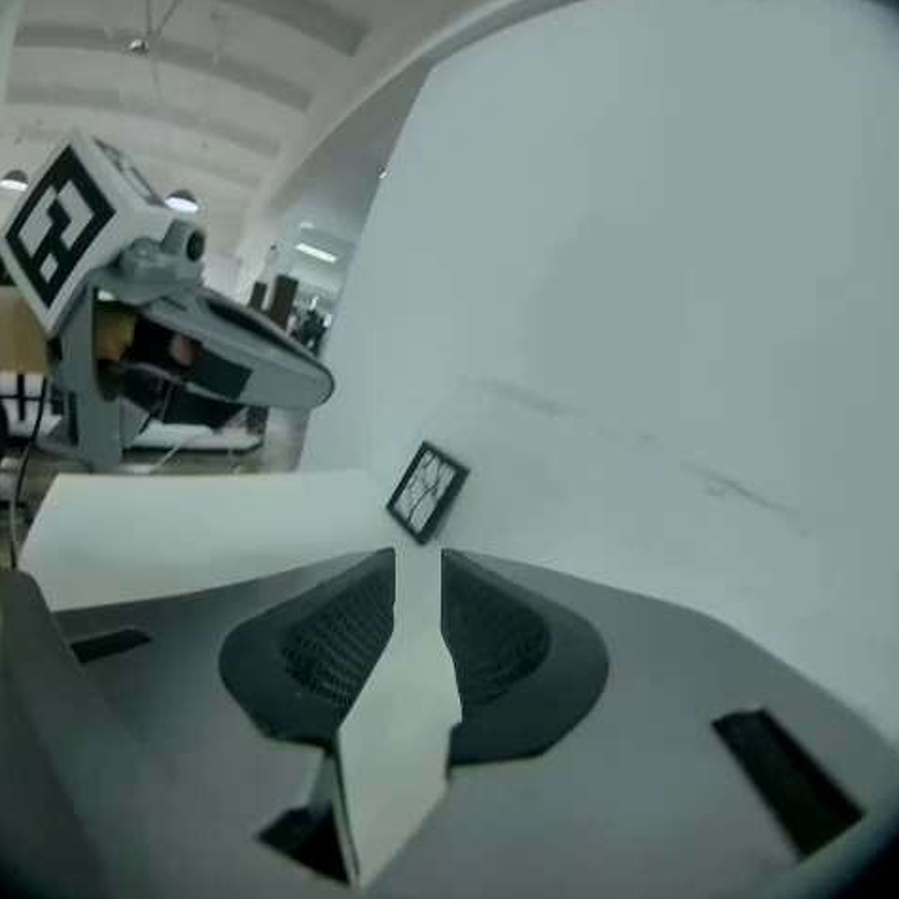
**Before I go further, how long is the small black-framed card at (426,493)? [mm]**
roughly 147mm

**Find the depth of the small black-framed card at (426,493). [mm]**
roughly 476mm

